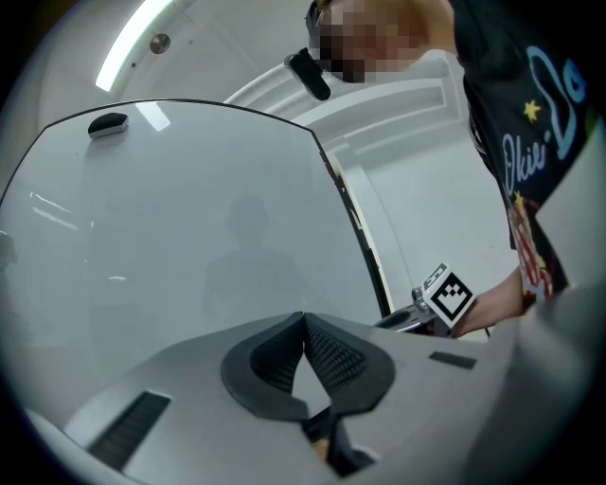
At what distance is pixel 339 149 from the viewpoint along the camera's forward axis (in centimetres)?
81.6

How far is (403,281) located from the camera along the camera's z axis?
584mm

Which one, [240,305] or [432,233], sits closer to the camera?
[240,305]

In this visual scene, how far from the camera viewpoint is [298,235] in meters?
0.310

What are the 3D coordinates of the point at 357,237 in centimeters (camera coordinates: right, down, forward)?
(17.0, -1.6, 42.0)

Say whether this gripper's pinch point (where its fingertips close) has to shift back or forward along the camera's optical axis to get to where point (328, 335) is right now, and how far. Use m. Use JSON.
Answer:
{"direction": "back", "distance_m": 0.036}

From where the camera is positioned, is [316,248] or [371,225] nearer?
[316,248]

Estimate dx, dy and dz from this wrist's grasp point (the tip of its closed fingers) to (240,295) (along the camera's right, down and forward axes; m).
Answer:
(-0.107, 0.030, 0.098)

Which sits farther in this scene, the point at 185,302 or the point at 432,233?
the point at 432,233

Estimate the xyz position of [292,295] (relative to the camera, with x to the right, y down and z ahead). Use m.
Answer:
(-0.019, 0.097, 0.253)

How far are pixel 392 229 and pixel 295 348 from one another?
0.754m

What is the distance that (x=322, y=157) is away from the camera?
0.503m

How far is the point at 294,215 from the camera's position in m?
0.324

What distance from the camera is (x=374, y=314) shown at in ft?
1.136

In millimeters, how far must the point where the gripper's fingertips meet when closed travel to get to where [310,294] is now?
170

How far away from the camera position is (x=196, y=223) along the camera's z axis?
210 millimetres

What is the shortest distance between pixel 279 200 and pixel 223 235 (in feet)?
0.490

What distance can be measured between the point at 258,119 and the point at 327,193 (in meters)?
0.370

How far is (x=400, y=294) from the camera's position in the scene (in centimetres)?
58.2

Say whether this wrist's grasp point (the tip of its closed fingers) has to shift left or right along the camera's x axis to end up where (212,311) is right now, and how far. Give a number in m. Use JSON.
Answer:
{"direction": "left", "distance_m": 0.140}

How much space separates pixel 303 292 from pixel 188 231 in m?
0.231

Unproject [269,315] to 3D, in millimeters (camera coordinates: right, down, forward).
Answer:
(-55, 123, 219)

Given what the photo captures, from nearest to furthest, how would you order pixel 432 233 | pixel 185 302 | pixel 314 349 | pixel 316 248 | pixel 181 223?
1. pixel 314 349
2. pixel 185 302
3. pixel 181 223
4. pixel 316 248
5. pixel 432 233

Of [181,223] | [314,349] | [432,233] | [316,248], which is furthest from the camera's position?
[432,233]

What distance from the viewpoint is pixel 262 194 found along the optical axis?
0.983 feet

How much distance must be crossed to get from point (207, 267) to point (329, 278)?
0.785 ft

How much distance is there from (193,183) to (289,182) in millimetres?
224
